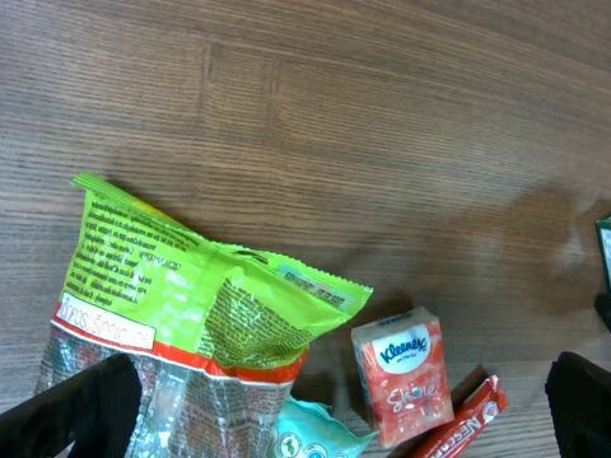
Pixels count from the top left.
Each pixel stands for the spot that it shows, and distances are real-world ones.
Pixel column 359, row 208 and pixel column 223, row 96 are 0.100 metres apart.
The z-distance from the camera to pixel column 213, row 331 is 0.190 metres.
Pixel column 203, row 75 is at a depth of 0.221 metres.
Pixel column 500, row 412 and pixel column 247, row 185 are 0.246 metres apart.
